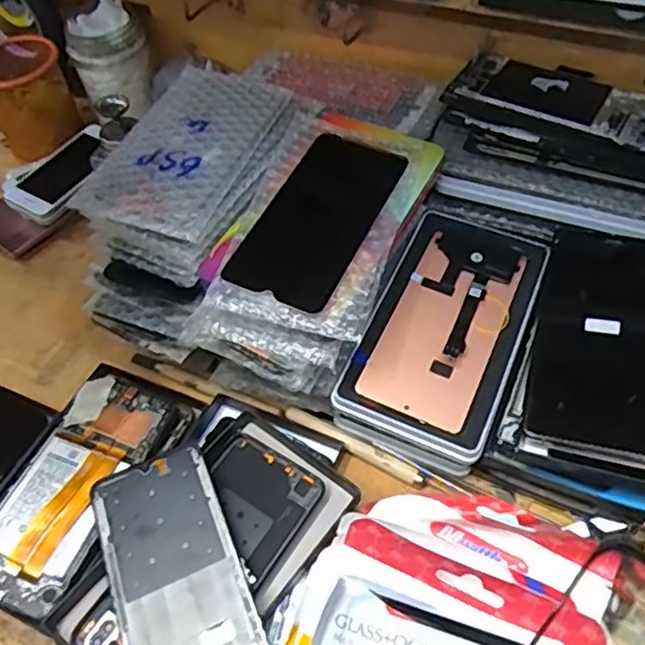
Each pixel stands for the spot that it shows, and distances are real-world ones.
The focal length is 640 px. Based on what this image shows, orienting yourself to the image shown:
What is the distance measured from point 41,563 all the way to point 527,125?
432mm

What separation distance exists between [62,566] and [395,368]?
0.243 meters

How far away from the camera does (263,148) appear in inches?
17.62

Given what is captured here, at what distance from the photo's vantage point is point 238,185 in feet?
1.401

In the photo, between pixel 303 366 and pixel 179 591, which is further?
pixel 303 366

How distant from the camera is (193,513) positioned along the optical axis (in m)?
0.384

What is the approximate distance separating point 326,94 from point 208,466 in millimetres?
308

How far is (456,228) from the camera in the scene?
484 mm

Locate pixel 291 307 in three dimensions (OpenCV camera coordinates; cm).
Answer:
(-1.9, -0.9, 38.2)

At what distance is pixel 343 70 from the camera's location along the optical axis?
1.765 feet

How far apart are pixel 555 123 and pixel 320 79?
0.644 feet

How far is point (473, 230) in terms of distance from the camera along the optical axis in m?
0.483

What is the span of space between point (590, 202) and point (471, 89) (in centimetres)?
11.8

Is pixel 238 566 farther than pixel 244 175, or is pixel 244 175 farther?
pixel 244 175

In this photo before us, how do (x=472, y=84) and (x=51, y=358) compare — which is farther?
(x=51, y=358)

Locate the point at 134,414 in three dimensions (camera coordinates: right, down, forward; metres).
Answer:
(-0.136, 0.066, 0.457)

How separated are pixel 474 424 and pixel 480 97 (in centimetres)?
23.1

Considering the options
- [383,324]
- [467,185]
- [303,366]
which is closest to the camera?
[303,366]

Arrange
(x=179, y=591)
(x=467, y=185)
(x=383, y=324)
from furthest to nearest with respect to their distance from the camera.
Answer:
(x=467, y=185), (x=383, y=324), (x=179, y=591)

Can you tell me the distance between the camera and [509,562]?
24.1 cm

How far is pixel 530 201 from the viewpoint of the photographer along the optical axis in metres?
0.473

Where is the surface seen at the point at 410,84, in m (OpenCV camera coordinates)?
(0.072, -0.195, 0.522)

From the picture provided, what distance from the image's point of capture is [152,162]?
1.375 ft
